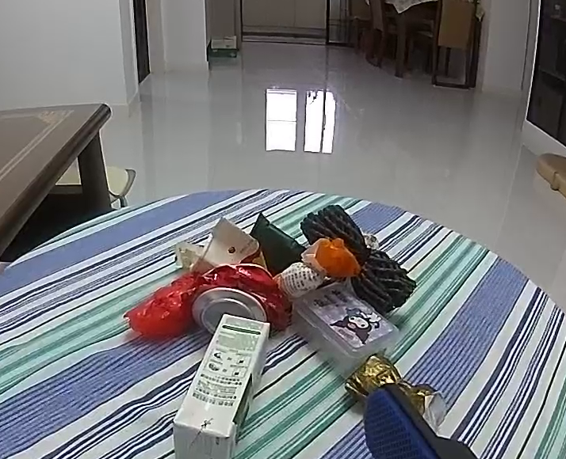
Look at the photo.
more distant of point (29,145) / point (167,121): point (167,121)
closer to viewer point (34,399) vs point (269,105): point (34,399)
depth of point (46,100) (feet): 8.5
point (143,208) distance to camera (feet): 2.2
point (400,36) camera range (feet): 13.2
